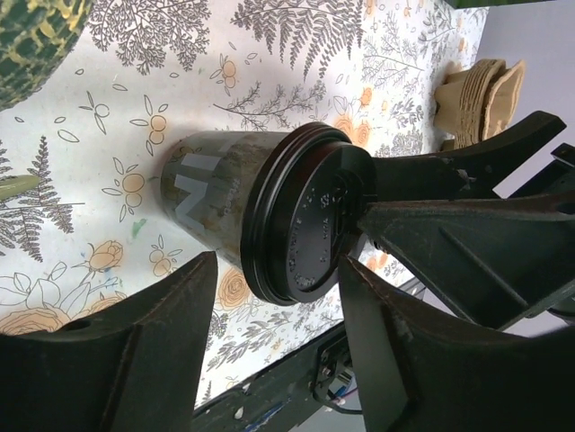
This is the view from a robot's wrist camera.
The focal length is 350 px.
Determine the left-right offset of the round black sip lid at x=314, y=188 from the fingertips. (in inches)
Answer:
The TCP must translate sideways to align with the round black sip lid at x=314, y=188, by 0.6 inches right.
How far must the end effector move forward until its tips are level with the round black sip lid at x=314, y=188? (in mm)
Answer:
Looking down the gripper's axis, the fingertips are behind the round black sip lid at x=314, y=188 by 24 millimetres.
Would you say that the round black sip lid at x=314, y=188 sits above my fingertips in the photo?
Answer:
Yes.
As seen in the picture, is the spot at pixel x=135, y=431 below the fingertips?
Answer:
Yes.
